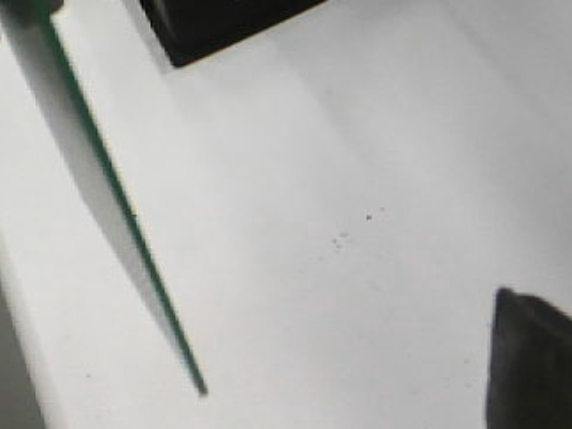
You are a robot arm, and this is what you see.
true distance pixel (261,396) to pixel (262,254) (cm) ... 5.6
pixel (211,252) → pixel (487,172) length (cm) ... 11.3
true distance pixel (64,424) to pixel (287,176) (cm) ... 12.9
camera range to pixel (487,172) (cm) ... 35.1
